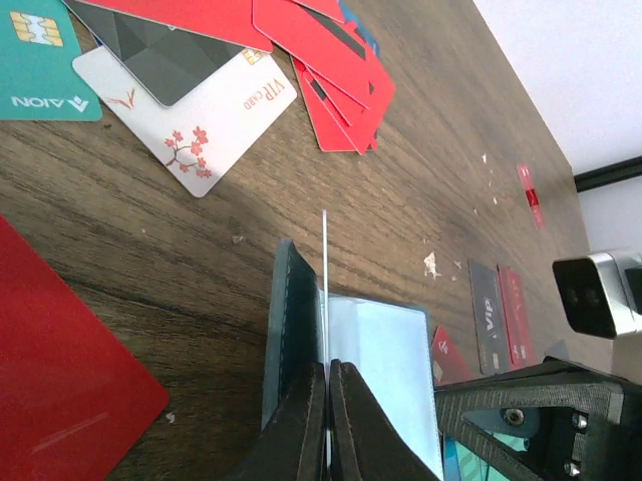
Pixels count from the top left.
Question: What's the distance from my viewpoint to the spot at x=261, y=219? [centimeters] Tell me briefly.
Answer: Approximately 15.5 centimeters.

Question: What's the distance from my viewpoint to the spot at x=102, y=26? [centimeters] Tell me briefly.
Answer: Approximately 12.3 centimeters.

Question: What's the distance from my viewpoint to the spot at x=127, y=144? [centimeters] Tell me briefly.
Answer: Approximately 12.2 centimeters.

